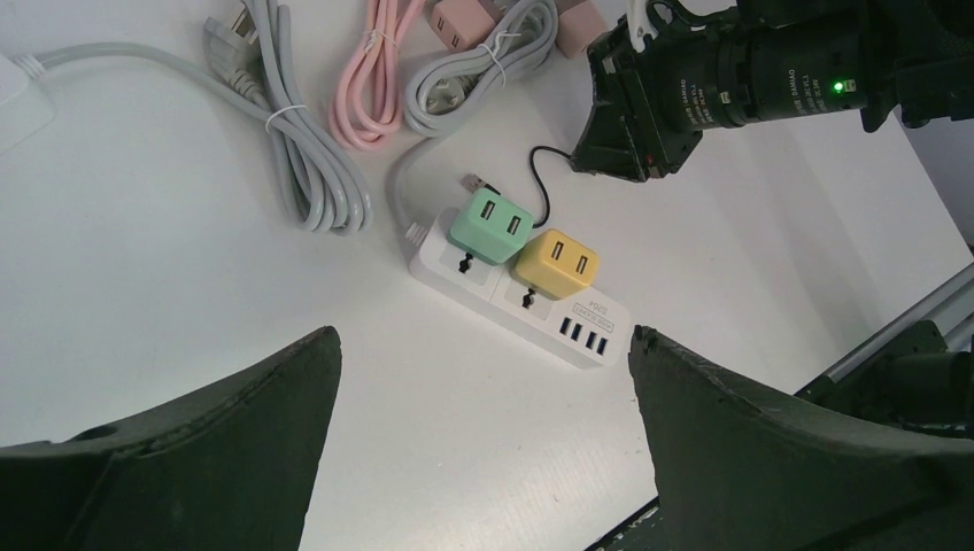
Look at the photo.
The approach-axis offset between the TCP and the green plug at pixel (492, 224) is 126 mm.
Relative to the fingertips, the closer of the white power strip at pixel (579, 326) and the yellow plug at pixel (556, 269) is the yellow plug.
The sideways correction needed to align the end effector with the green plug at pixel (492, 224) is 3 mm to the right.
